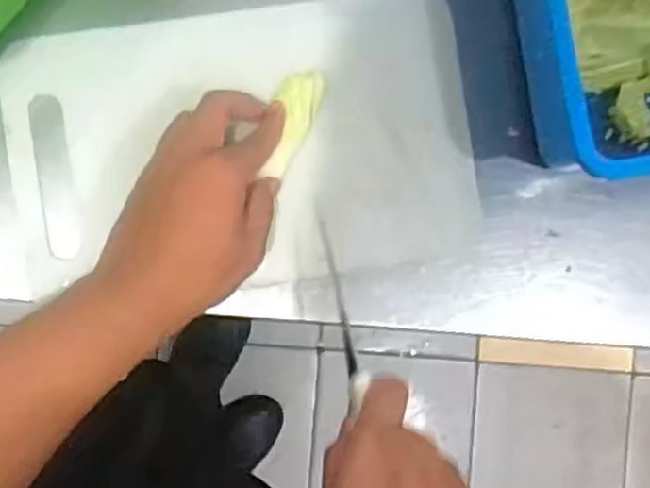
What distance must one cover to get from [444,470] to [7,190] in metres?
0.344

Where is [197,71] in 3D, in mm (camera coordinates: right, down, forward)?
(-91, -121, 534)

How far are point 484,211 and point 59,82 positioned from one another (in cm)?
31.6

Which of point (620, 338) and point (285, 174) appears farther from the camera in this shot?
point (620, 338)

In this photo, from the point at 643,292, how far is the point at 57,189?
0.435 m

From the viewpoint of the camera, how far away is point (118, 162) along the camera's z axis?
52.5cm

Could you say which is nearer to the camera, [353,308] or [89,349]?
[89,349]

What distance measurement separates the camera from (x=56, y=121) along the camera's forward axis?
0.519 metres

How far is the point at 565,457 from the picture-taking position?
4.821 feet

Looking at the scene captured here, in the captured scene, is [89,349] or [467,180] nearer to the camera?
[89,349]

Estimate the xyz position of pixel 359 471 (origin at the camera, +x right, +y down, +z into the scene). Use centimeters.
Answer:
(1.9, 12.8, 42.1)

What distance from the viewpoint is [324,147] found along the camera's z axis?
54.3 cm

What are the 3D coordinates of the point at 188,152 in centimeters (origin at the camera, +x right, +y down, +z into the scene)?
(-8.6, -5.7, 46.9)

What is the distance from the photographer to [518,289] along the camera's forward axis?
57.4cm

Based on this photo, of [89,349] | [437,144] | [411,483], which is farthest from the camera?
[437,144]

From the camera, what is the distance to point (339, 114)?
0.550 meters

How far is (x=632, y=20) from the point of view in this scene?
21.45 inches

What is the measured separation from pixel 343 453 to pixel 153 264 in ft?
0.518

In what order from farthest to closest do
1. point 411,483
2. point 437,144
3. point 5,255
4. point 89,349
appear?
point 437,144
point 5,255
point 411,483
point 89,349

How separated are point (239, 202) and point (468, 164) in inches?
7.47

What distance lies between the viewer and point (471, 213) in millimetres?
565

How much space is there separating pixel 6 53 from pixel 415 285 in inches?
13.08

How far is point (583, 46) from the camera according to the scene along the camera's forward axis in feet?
1.834
